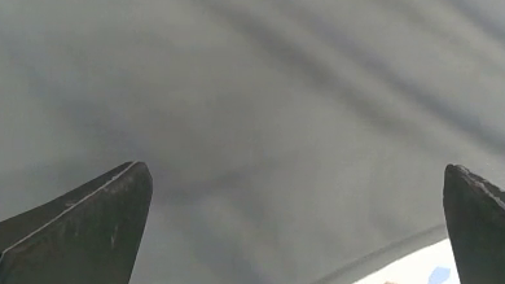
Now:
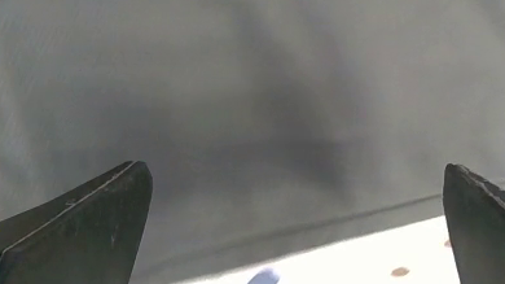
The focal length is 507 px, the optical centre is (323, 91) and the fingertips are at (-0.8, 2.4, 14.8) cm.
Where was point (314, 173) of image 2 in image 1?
[231, 267]
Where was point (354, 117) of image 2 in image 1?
[259, 218]
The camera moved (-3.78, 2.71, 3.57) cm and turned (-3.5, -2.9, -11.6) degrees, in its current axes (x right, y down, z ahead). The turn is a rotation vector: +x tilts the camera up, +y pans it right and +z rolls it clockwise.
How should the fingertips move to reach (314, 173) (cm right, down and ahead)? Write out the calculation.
In image 1: (231, 267)
Lens distortion: small
Corrected for the turn = (231, 267) rotated by (3.5, 2.9, 11.6) degrees = (229, 213)
Shift in x = 229 - 314 = -85 px
Pixels from centre = 229 - 323 = -94 px
Depth = (focal length × move right - pixels from centre × move ahead) / shift = (507 × (-3.78) - (-94) × 3.57) / (-85) = (-1916.46 - (-335.58)) / (-85) = -1580.88 / (-85) = 18.6 cm
Right of the camera = (x - centre x) × depth / focal length = (314 - 323) × 18.6 / 507 = -0.3 cm
Down from the camera = (y - centre y) × depth / focal length = (173 - 91) × 18.6 / 507 = 3.0 cm
Offset = (right, down, depth) - fingertips = (-0.3, 3.0, 18.6) - (-0.8, 2.4, 14.8) = (0.5, 0.6, 3.8) cm
Between the fingers? no
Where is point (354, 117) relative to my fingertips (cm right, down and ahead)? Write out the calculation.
In image 1: (259, 218)
Lens distortion: small
Corrected for the turn = (259, 218) rotated by (3.5, 2.9, 11.6) degrees = (265, 173)
Shift in x = 265 - 354 = -89 px
Pixels from centre = 265 - 323 = -58 px
Depth = (focal length × move right - pixels from centre × move ahead) / shift = (507 × (-3.78) - (-58) × 3.57) / (-89) = (-1916.46 - (-207.06)) / (-89) = -1709.4 / (-89) = 19.2 cm
Right of the camera = (x - centre x) × depth / focal length = (354 - 323) × 19.2 / 507 = 1.2 cm
Down from the camera = (y - centre y) × depth / focal length = (117 - 91) × 19.2 / 507 = 1.0 cm
Offset = (right, down, depth) - fingertips = (1.2, 1.0, 19.2) - (-0.8, 2.4, 14.8) = (2.0, -1.4, 4.4) cm
Between the fingers? no
